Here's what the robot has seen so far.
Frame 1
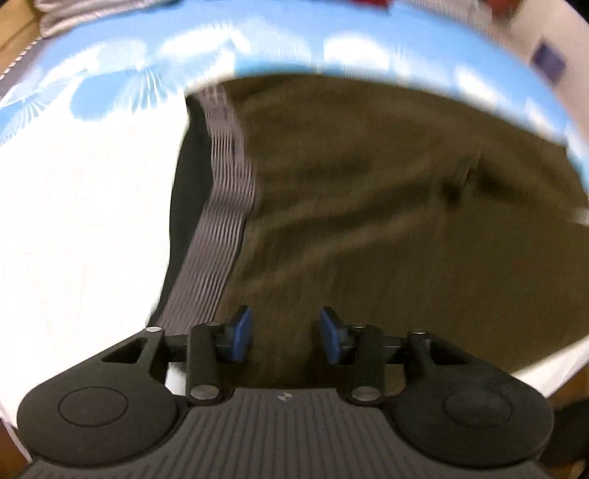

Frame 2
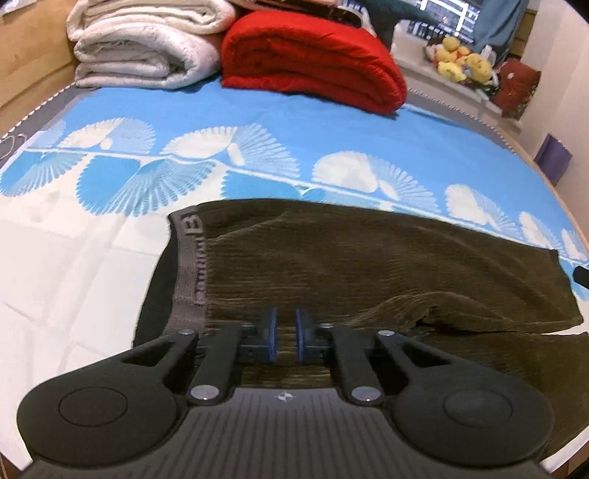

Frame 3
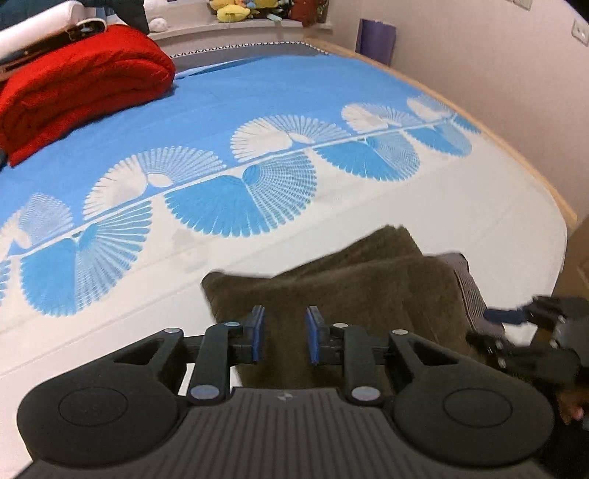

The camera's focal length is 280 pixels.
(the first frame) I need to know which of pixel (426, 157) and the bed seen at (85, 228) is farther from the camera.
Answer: Probably pixel (426, 157).
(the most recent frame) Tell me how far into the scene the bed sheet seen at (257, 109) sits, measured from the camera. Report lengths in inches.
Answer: Looks like 23.8 inches.
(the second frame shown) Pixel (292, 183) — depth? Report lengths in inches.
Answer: Its depth is about 18.7 inches.
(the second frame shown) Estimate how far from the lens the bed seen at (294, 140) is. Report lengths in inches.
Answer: 22.5 inches, roughly.
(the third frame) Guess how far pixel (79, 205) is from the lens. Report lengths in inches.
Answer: It's about 14.7 inches away.
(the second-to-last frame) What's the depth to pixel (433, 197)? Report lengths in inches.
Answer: Roughly 21.2 inches from the viewpoint.
